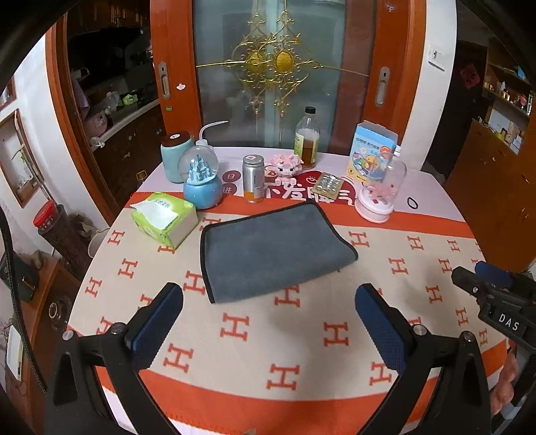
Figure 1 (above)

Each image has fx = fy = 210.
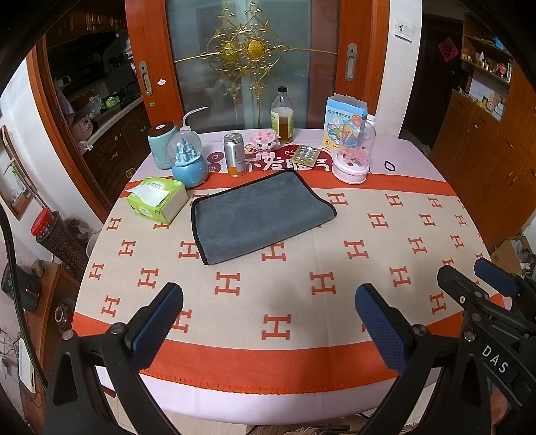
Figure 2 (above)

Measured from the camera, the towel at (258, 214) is 17.6 inches away.
